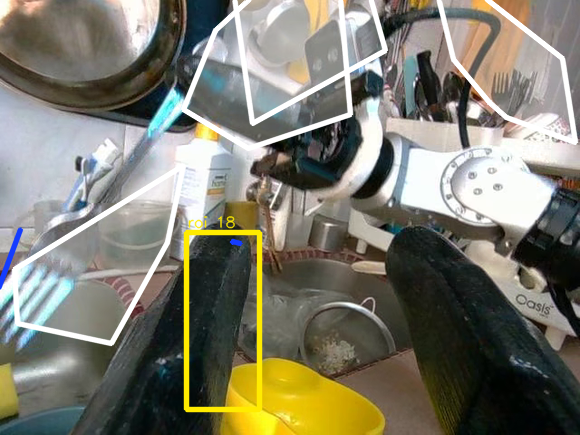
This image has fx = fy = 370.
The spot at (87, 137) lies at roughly 21.5 inches from the camera.
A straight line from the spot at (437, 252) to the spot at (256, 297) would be 23.4 inches long.
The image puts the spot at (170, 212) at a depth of 22.2 inches.
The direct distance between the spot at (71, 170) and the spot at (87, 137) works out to 2.2 inches.
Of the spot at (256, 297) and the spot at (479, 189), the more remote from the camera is the spot at (256, 297).
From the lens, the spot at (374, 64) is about 8.7 inches away.
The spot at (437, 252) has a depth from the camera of 3.3 inches.
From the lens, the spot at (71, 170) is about 21.4 inches away.
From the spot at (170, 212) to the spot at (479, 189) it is 18.0 inches.
